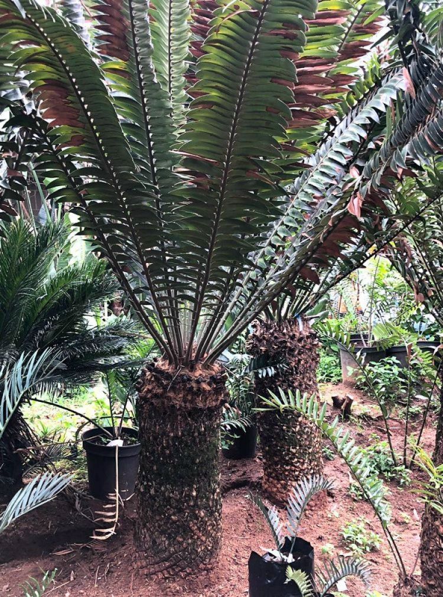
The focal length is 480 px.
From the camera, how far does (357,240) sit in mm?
3377

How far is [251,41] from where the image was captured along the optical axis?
139 centimetres

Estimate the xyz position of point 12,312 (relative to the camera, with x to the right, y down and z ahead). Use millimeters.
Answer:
(-1095, 73, 2510)

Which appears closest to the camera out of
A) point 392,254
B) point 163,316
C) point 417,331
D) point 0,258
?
point 163,316

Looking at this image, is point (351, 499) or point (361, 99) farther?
point (351, 499)

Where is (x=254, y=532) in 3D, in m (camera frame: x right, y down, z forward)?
(0.19, 1.33, 2.71)

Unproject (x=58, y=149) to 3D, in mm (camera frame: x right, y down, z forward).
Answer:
(-651, -597, 1915)

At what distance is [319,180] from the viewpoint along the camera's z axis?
2090 millimetres

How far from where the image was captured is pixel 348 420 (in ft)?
15.0

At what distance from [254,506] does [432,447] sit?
71.7 inches

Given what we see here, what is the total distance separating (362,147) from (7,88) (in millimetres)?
1506

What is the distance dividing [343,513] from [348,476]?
1.81 feet

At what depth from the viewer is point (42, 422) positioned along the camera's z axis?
459 centimetres

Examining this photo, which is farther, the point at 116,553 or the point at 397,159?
the point at 116,553

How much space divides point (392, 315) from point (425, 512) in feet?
14.9

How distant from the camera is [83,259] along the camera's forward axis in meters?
3.45

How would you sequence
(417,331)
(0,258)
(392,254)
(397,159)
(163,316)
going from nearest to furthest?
(397,159) → (163,316) → (0,258) → (392,254) → (417,331)

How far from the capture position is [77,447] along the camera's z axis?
3.28 meters

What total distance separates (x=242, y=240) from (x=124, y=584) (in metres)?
1.62

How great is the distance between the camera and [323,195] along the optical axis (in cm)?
219

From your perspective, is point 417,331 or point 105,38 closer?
point 105,38

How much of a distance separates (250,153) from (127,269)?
1.06 meters

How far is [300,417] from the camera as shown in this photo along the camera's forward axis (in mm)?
2912
